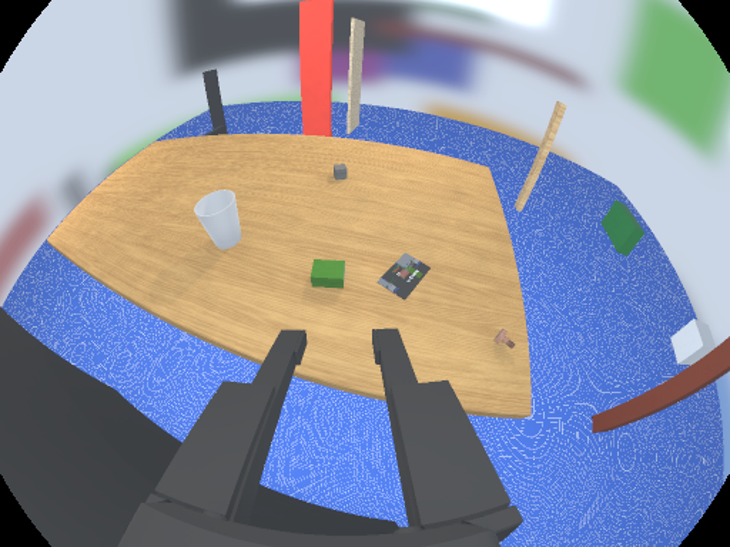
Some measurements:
(1) Does the robot need to move its hand up or down, as its camera sees things, to point at the cup?
Solution: Should be up.
(2) Does the robot need to move its hand up or down, as its camera sees things, to point at pixel x=425, y=355?
Solution: Should be down.
(3) Straight-line distance, gripper fingertips to the card?
Solution: My estimate: 28.6cm.
(4) What is the depth gap between the gripper fingertips and the cup, along the approach direction only?
Solution: 27.2cm ahead.
(5) Checking alignment with the cup: does the arm go left or right?
Solution: I'm going with left.
